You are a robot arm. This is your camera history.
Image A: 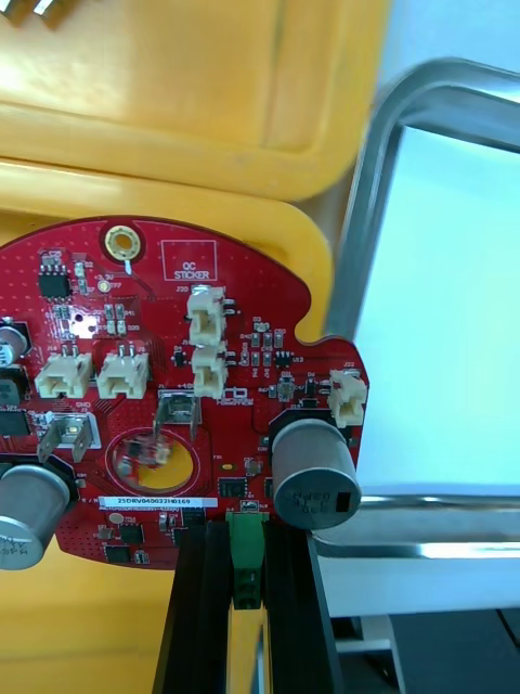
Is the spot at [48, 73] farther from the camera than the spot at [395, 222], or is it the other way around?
The spot at [395, 222]
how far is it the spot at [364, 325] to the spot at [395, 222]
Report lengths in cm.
Around 5.6 centimeters
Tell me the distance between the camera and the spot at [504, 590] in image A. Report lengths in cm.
Around 33.1 centimeters
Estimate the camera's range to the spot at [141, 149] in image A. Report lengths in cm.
Around 13.2 centimeters
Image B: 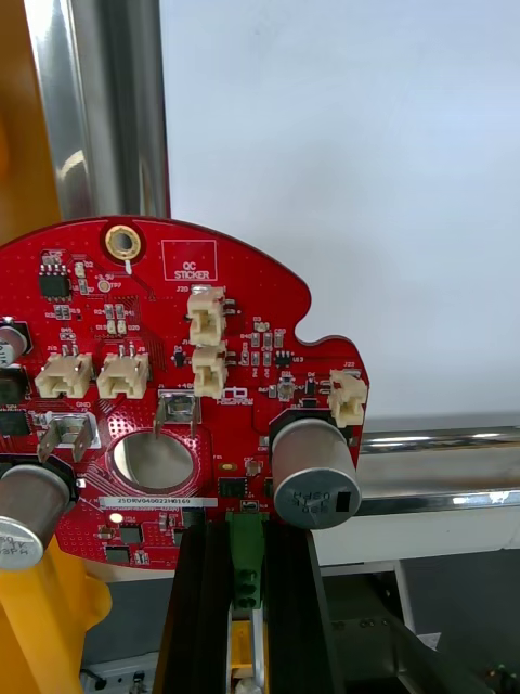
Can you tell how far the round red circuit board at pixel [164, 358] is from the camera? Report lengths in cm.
Around 9.1 centimeters
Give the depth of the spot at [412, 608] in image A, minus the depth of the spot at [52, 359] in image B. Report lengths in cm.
22.8 centimeters
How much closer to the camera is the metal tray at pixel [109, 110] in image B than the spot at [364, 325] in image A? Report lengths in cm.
11.0 centimeters
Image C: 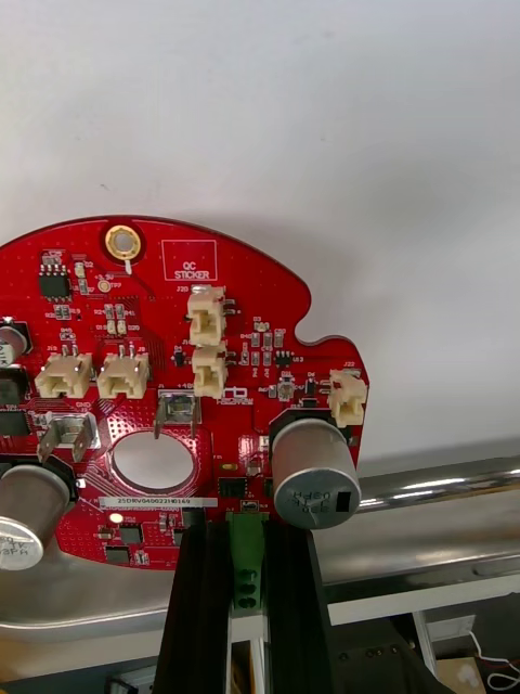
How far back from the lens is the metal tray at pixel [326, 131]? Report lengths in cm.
Around 9.9 centimeters
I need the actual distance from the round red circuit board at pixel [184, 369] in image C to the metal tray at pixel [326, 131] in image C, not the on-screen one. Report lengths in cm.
Around 6.4 centimeters
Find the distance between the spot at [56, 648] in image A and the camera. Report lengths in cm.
Around 26.3 centimeters
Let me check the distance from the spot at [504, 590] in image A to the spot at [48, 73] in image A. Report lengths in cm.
Around 44.8 centimeters
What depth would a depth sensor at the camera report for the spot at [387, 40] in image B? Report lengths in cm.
Around 13.6 centimeters
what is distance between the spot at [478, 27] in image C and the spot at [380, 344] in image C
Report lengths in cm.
Around 8.0 centimeters
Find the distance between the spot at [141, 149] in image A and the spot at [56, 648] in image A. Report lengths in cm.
Around 29.9 centimeters
